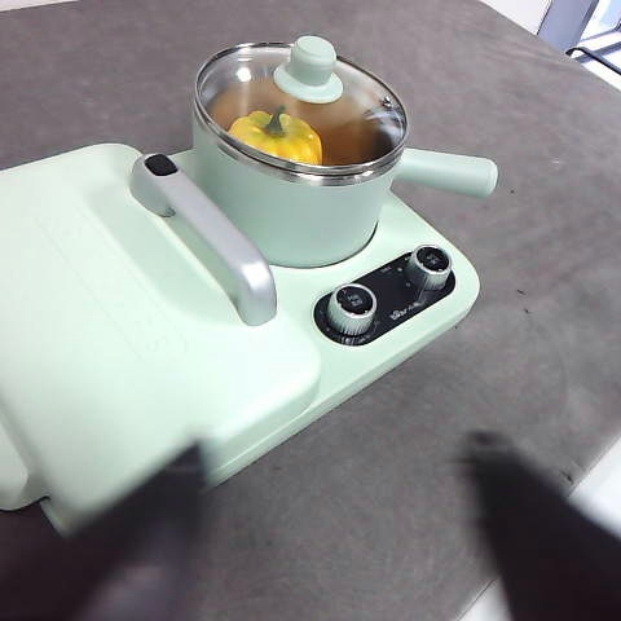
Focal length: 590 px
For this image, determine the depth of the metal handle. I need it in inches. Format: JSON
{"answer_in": 13.8}

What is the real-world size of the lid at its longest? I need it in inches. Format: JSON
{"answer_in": 6.0}

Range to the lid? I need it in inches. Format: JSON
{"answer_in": 15.6}

